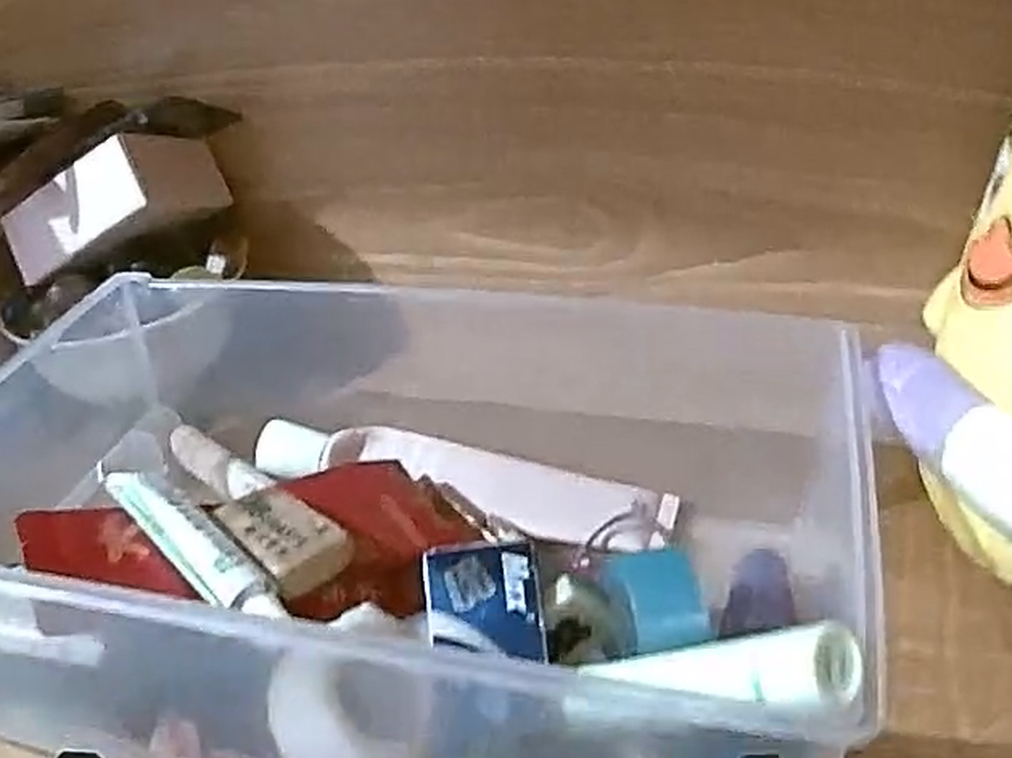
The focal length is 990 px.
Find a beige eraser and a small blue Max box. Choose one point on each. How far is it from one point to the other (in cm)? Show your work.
Beige eraser: pixel (301, 547), depth ≈ 25.8 cm
Small blue Max box: pixel (480, 591), depth ≈ 24.1 cm
Difference across the image ≈ 4.7 cm
Depth difference = 25.8 - 24.1 = 1.7 cm
Distance = sqrt(difference across the image^2 + depth difference^2) = sqrt(4.7^2 + 1.7^2) = 5.0 cm
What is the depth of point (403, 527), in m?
0.285
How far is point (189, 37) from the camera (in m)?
0.391
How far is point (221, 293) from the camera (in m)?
0.338
